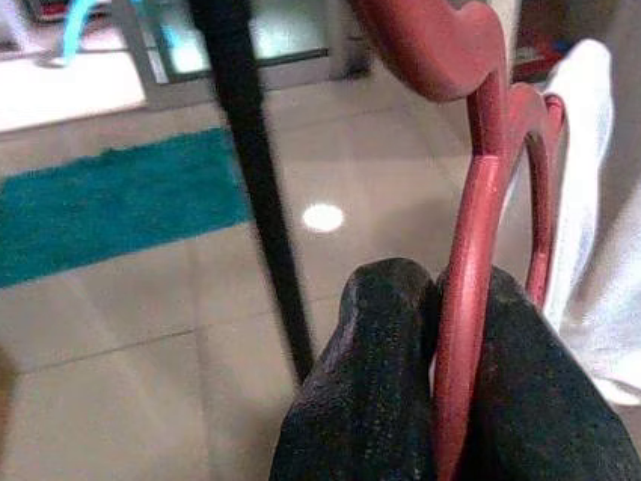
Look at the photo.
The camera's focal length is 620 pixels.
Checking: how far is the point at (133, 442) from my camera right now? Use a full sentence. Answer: The point at (133, 442) has a depth from the camera of 958 mm.
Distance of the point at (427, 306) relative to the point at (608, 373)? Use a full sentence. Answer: Going straight from the point at (608, 373) to the point at (427, 306) covers 279 mm.
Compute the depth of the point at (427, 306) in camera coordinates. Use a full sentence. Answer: From the look of it, the point at (427, 306) is 77 mm from the camera.
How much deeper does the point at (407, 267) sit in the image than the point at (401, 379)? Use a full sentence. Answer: Along the optical axis, the point at (407, 267) is offset behind the point at (401, 379) by 21 mm.
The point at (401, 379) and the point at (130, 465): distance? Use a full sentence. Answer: As the crow flies, the point at (401, 379) to the point at (130, 465) is 973 mm.
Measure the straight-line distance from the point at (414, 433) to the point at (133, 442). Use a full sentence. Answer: From the point at (414, 433) to the point at (133, 442) it is 987 mm.
